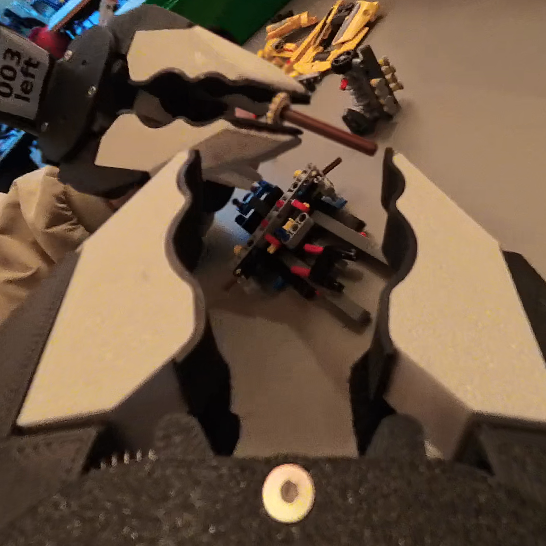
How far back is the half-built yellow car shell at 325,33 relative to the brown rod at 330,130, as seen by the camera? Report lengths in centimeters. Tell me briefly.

27.2 cm more distance.

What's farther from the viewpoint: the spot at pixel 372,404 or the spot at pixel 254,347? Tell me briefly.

The spot at pixel 254,347 is deeper.

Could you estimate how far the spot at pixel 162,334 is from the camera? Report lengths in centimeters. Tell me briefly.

It's roughly 7.8 cm from the lens.

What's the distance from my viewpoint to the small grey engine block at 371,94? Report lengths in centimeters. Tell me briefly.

28.3 cm.

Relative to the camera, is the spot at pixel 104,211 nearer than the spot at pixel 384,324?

no

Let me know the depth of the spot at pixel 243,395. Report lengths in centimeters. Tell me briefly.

About 25.8 cm.

